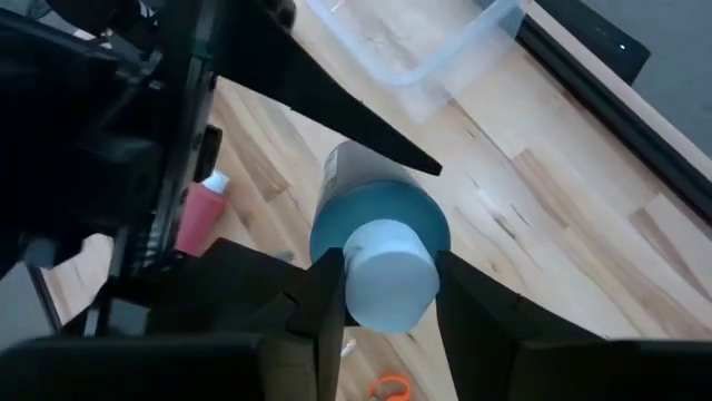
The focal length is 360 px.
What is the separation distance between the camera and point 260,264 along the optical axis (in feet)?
0.474

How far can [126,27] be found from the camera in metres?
0.486

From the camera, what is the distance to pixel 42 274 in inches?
21.64

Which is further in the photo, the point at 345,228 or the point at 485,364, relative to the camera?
the point at 345,228

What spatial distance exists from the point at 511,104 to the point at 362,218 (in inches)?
14.08

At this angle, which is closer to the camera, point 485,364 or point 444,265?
point 485,364

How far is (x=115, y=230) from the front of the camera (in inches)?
4.38

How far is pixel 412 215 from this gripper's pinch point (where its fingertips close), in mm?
20

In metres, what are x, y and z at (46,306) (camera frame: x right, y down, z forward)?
(-0.467, 0.156, 0.538)

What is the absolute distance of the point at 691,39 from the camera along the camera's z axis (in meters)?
1.153

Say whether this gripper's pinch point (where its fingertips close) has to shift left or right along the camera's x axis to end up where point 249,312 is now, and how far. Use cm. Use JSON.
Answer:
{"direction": "left", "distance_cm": 4.7}

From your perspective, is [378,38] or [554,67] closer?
[554,67]

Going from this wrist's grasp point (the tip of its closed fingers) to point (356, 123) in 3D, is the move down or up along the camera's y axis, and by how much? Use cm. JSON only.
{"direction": "up", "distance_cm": 4.3}

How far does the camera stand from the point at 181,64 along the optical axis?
0.354 feet

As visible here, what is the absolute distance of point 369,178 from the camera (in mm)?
126

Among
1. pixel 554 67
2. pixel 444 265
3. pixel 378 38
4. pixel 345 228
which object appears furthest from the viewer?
pixel 378 38

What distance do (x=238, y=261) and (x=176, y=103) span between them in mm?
63

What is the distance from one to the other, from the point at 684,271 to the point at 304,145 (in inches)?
16.83

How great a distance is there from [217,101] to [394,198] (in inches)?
18.61

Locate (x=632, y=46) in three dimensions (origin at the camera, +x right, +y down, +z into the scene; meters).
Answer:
(0.543, -0.309, 0.707)

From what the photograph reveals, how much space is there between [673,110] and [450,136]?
115.8cm

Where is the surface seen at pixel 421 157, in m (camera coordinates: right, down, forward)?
(0.021, -0.015, 0.119)

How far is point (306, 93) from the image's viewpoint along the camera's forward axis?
4.22 inches

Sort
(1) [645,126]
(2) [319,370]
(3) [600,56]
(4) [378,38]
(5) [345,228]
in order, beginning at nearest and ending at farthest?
1. (2) [319,370]
2. (5) [345,228]
3. (1) [645,126]
4. (4) [378,38]
5. (3) [600,56]

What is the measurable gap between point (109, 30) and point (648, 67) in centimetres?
147.3

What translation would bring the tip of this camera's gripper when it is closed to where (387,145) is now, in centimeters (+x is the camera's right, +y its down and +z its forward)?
(-0.1, -3.7, 0.5)

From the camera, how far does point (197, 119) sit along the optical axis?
0.386 ft
